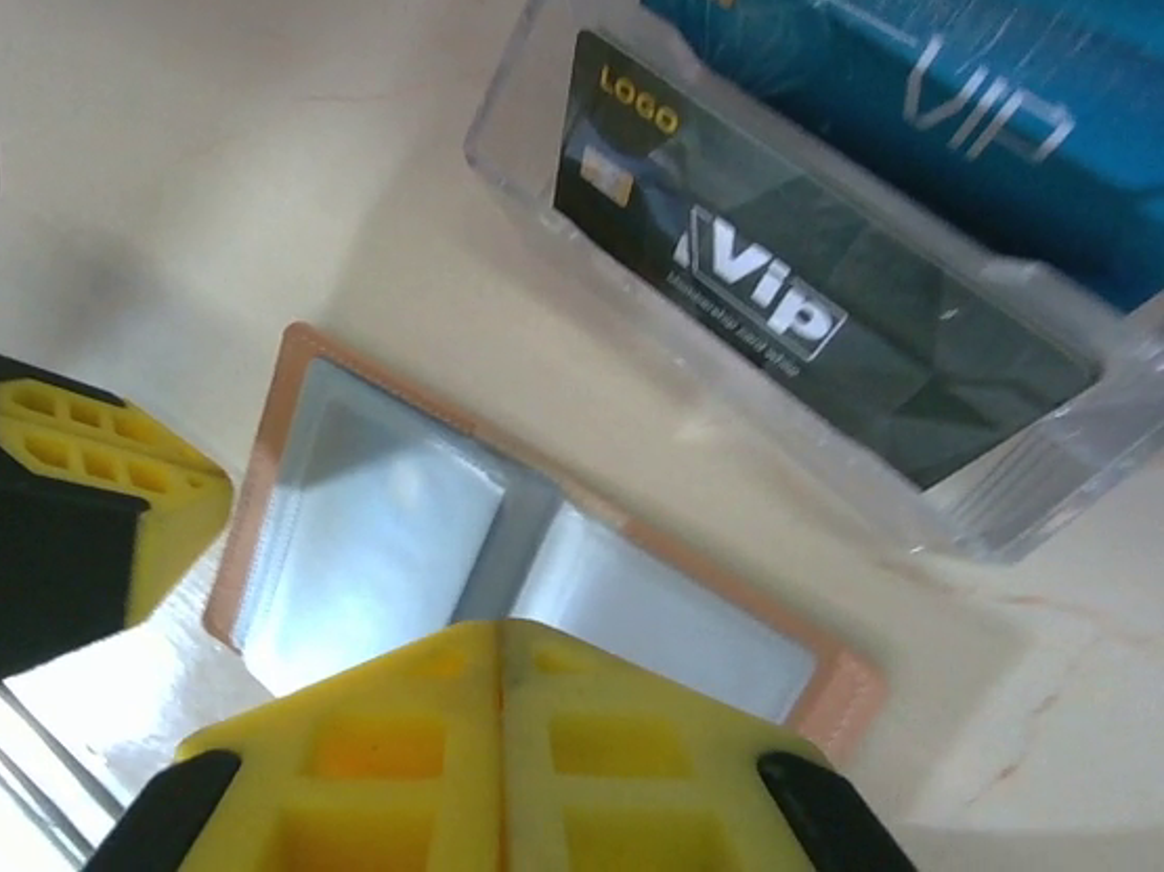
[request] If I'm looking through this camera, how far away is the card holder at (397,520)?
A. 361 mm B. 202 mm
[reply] B. 202 mm
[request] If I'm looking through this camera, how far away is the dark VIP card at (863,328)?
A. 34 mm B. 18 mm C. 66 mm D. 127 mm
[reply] D. 127 mm
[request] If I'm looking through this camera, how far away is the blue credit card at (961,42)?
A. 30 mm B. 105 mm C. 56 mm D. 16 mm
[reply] B. 105 mm
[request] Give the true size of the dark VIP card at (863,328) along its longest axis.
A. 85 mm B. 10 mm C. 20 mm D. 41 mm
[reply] A. 85 mm
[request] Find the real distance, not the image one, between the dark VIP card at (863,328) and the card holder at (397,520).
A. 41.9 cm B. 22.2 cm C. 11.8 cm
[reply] C. 11.8 cm
